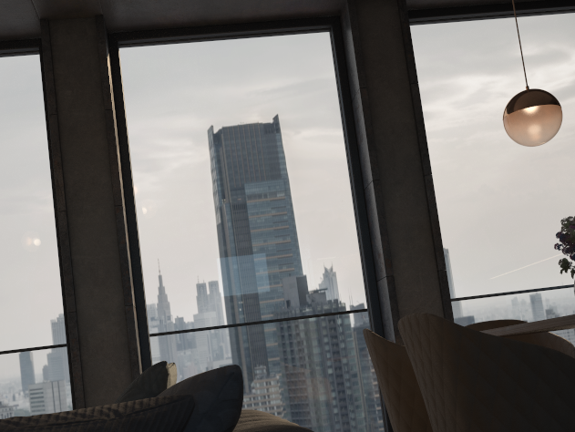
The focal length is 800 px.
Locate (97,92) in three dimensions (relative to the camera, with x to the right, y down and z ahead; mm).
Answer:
(-1162, -749, 4956)

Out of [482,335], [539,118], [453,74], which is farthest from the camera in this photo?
[453,74]

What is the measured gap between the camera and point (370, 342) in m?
3.01

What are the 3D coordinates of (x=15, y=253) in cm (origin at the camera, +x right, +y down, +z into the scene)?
(-169, 24, 496)

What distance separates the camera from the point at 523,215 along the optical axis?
213 inches

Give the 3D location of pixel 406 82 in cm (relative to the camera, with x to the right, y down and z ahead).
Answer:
(76, -84, 520)

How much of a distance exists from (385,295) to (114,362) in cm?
169

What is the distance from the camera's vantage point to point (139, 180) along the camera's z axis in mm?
5144

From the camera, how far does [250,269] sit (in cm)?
511

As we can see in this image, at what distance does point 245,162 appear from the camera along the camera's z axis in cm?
525

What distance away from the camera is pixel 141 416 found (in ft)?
4.23

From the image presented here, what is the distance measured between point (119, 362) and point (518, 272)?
2.64 meters

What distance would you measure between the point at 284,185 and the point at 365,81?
2.71 feet

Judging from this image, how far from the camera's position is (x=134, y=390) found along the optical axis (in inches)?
84.5

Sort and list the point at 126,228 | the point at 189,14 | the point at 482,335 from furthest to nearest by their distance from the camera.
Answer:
the point at 189,14 → the point at 126,228 → the point at 482,335

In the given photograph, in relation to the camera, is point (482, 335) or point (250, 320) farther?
point (250, 320)

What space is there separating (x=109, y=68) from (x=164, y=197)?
86 cm

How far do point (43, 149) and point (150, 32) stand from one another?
1.03 metres

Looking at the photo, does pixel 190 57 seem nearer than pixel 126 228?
No

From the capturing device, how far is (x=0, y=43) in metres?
5.18

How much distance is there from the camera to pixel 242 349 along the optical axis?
500 cm

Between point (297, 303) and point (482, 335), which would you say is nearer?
point (482, 335)

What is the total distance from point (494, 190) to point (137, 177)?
2350 mm
